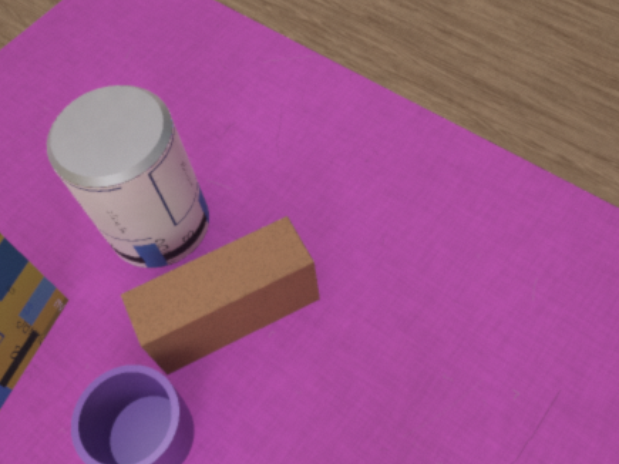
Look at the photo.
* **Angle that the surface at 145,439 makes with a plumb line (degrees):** 90
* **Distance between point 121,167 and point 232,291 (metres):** 0.09
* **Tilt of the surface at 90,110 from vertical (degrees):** 90
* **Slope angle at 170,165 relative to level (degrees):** 90
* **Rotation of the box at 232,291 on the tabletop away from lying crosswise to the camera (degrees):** 27
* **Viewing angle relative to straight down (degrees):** 30
